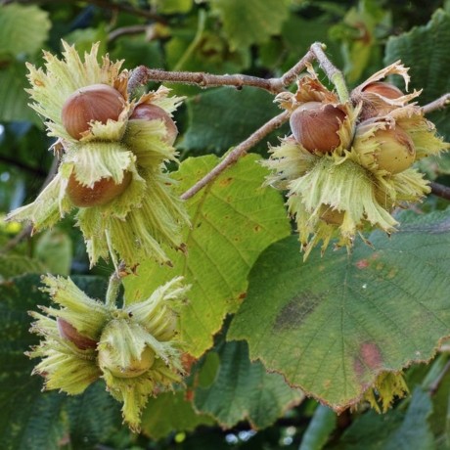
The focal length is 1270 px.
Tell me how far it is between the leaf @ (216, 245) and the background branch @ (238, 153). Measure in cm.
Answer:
~4.2 cm
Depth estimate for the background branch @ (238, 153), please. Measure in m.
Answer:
~0.394 m
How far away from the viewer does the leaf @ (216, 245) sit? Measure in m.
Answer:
~0.424 m
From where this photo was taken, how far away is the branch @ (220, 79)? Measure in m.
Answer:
~0.366 m
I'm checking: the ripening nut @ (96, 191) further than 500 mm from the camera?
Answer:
no
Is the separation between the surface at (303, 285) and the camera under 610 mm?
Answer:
yes
